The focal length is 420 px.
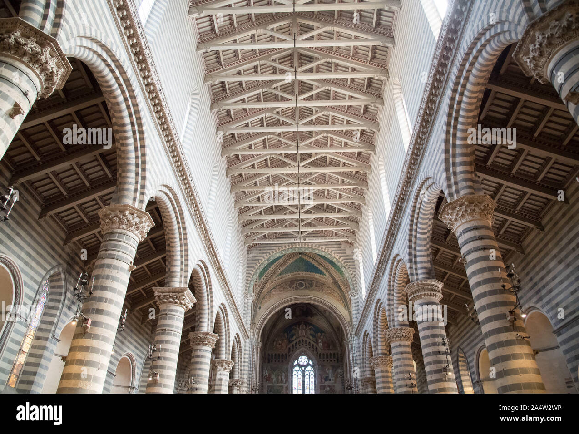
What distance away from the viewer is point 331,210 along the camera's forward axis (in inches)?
1099

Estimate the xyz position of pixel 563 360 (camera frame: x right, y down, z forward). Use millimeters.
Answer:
(8869, 4640, 13741)

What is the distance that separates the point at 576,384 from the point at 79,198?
1619 cm

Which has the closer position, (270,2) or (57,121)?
(57,121)

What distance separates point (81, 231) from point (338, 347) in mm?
28338

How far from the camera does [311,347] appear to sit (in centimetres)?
3822

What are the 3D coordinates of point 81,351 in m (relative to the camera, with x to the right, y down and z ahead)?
(-4.22, 2.72, 8.59)

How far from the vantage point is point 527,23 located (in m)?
6.97

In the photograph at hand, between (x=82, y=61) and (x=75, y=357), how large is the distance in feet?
19.7

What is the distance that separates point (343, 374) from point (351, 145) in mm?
22143

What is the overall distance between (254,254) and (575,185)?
19860 mm

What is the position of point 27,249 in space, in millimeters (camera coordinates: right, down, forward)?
(-8003, 991, 12933)

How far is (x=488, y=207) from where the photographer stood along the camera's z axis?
955 cm

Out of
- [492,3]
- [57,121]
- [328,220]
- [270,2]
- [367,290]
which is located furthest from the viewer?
[328,220]

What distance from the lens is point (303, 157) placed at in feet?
78.0

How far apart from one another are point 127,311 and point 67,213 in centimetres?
717

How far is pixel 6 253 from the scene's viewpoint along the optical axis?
12073mm

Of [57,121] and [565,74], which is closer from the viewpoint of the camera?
[565,74]

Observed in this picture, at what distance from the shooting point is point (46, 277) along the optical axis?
45.1 ft

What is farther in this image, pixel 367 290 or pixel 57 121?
pixel 367 290

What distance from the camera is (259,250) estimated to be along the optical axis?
2895 cm

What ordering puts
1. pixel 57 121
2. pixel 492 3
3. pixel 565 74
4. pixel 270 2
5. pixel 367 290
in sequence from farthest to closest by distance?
1. pixel 367 290
2. pixel 270 2
3. pixel 57 121
4. pixel 492 3
5. pixel 565 74

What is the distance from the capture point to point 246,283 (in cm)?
2784
